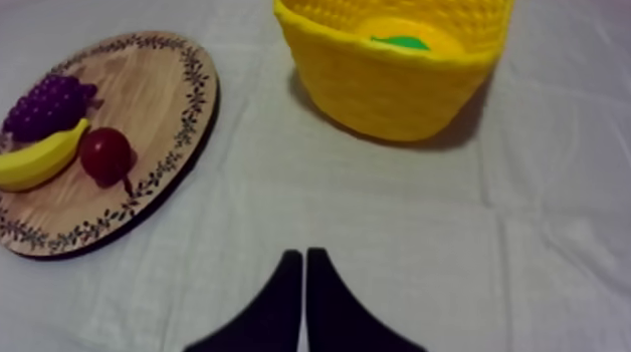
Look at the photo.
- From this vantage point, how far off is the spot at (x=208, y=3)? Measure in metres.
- 0.480 metres
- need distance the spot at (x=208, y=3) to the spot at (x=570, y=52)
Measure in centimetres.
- 48.0 centimetres
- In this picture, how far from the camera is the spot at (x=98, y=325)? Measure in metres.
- 0.244 metres
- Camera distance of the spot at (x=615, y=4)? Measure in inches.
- 18.7 inches
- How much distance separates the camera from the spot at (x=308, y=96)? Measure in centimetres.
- 36.4 centimetres
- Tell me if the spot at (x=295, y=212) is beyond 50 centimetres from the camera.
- No
